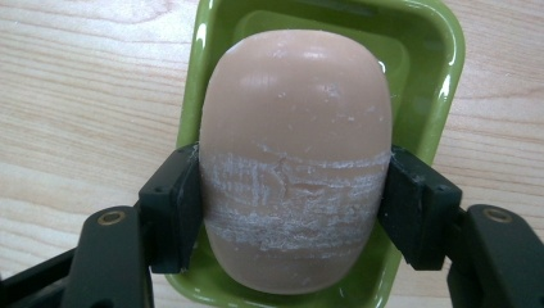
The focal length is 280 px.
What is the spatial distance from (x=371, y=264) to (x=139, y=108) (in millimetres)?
127

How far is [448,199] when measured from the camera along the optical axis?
0.218ft

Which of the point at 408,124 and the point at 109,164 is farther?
the point at 109,164

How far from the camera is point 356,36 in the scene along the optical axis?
12.0cm

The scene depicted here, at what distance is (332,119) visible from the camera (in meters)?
0.068

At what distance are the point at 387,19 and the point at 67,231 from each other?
0.186m

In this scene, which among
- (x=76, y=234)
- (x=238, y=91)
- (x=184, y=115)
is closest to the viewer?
(x=238, y=91)

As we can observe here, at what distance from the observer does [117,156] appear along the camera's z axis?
0.139 m

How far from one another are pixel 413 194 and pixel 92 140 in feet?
0.473

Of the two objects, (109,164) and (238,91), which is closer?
(238,91)

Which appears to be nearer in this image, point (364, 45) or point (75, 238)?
point (364, 45)

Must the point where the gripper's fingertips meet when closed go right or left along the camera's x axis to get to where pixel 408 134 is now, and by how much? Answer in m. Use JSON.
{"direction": "right", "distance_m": 0.048}

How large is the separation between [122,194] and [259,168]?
10.3cm

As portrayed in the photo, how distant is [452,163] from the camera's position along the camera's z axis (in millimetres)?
133

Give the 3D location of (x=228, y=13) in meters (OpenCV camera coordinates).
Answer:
(-0.016, -0.053, 0.105)

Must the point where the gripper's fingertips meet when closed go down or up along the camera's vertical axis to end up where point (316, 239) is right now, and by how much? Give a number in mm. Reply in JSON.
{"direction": "down", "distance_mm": 17}

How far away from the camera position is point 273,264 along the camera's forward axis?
80 millimetres

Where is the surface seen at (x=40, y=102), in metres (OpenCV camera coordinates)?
(-0.116, -0.026, 0.138)

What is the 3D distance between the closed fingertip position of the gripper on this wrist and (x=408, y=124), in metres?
0.052

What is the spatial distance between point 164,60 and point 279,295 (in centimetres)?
11.6

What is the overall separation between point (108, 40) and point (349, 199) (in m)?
0.131

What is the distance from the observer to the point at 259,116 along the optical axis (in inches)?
2.67

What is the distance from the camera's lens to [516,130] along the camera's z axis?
0.421 feet

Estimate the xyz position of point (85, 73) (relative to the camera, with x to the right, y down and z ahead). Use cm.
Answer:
(-9.1, -3.9, 13.5)

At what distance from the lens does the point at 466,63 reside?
0.411 ft

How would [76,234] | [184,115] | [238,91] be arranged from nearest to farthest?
[238,91] < [184,115] < [76,234]

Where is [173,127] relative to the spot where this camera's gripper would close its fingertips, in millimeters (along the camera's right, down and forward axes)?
(-56, -19, 23)
